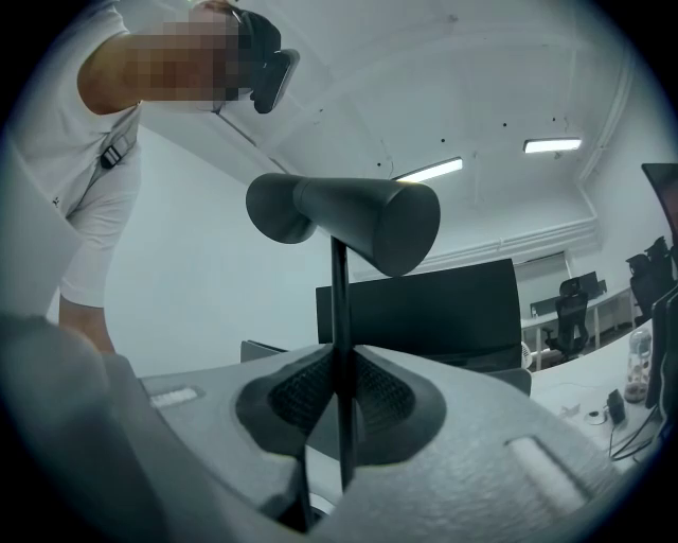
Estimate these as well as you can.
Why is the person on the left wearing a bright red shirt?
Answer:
The shirt is actually white, not red.
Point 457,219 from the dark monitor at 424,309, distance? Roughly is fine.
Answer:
332 centimeters
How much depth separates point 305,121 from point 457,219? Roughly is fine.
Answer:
111 centimeters
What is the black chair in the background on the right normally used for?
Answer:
Sitting at a desk
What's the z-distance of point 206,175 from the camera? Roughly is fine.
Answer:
119 centimeters
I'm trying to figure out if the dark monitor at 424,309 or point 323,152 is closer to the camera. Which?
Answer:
The dark monitor at 424,309
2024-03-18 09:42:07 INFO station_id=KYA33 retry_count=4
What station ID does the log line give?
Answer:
KYA33
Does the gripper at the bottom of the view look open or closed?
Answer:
It looks closed around a thin black post.
